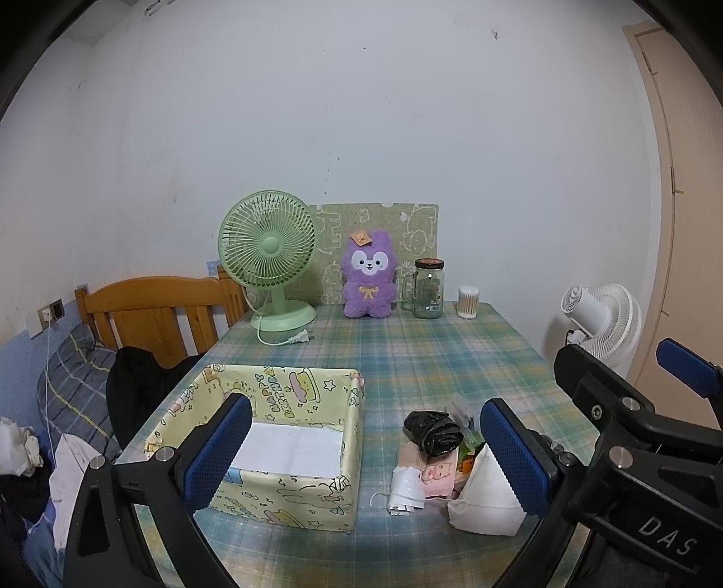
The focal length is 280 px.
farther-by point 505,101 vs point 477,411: 19.2 cm
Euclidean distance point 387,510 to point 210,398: 24.4 cm
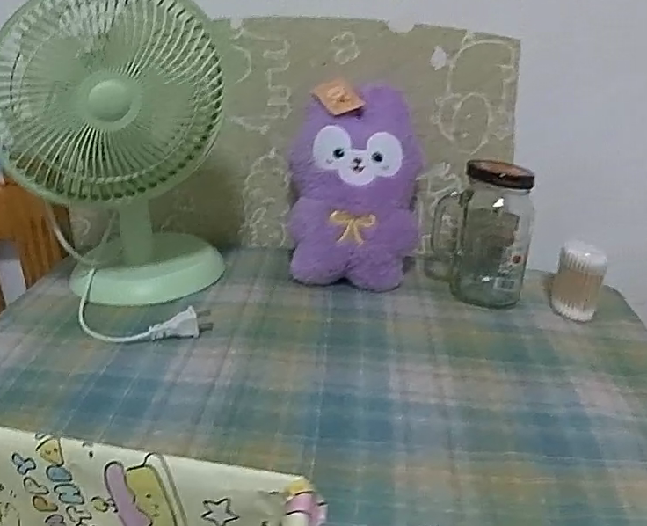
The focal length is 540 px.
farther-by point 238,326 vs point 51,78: 9.2 cm
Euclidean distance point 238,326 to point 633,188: 52.3 cm
